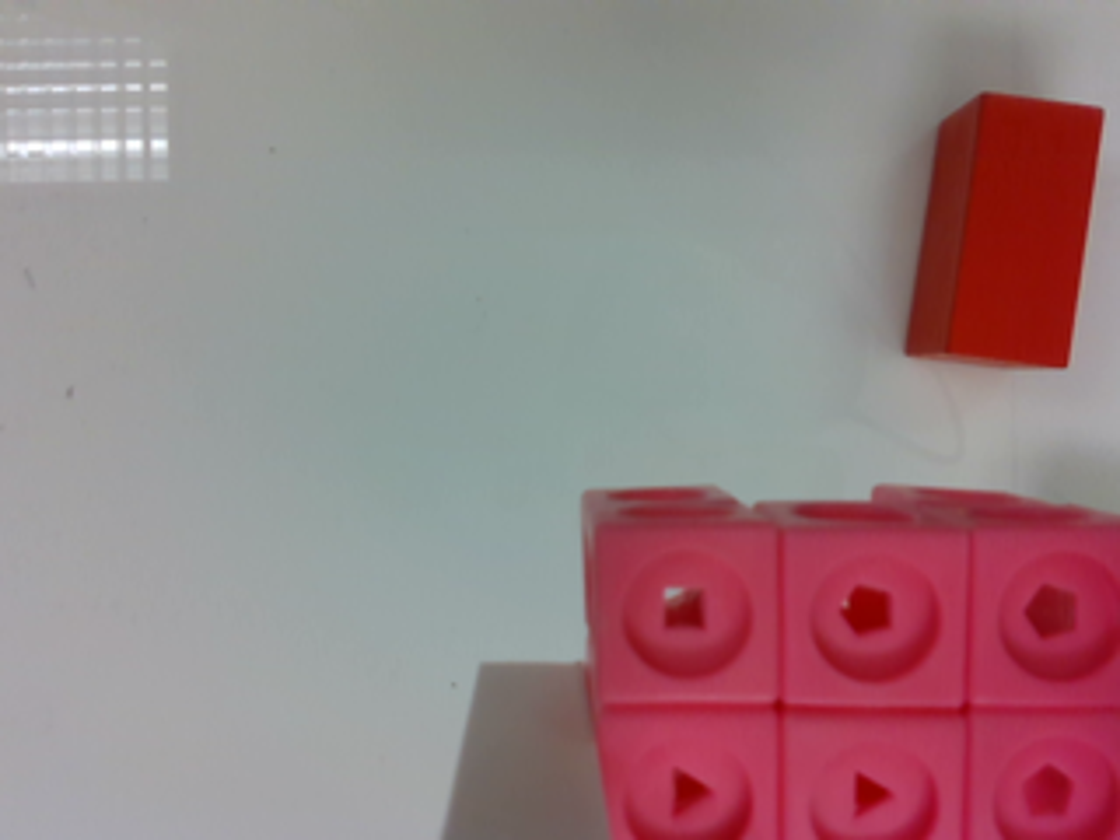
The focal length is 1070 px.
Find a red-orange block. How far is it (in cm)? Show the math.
Position in the image: (999, 288)
Endpoints: (986, 362), (1024, 99)
Size in pixels = sqrt((1024 - 986)^2 + (362 - 99)^2) = 266 px
True size: about 6.0 cm
Distance = focal length * true size / size in pixels = 1070 * 6.0 / 266 = 24.1 cm
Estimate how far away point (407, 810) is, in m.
0.28
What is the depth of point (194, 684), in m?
0.28
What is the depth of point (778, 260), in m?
0.27
